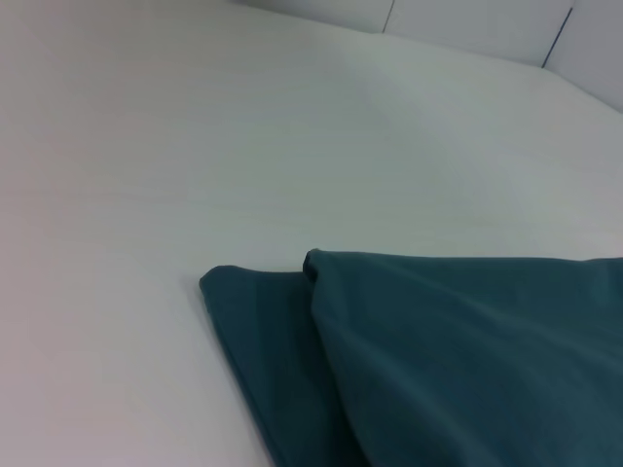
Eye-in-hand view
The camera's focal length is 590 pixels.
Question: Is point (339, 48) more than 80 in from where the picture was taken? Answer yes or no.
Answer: no

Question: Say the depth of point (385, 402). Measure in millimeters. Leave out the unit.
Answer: 280

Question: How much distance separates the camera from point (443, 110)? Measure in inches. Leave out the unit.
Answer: 29.2

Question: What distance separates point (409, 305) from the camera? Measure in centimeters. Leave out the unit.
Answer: 36.0

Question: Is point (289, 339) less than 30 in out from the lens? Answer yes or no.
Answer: yes

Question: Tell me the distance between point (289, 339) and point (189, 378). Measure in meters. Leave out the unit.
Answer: 0.060

